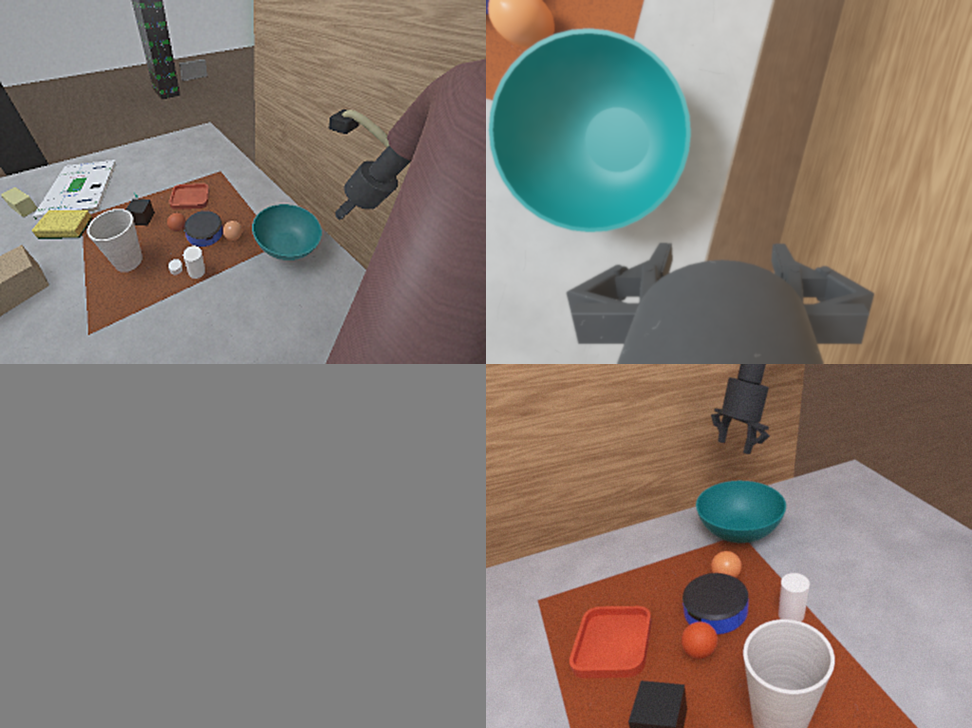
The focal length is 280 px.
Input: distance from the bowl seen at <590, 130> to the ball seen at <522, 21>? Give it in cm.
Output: 9.0 centimetres.
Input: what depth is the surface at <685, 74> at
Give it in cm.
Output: 24.9 centimetres.
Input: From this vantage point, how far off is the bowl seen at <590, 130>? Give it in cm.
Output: 24.7 centimetres.
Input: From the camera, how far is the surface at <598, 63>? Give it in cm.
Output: 22.3 centimetres.
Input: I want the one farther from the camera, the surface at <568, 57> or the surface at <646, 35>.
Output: The surface at <646, 35>.
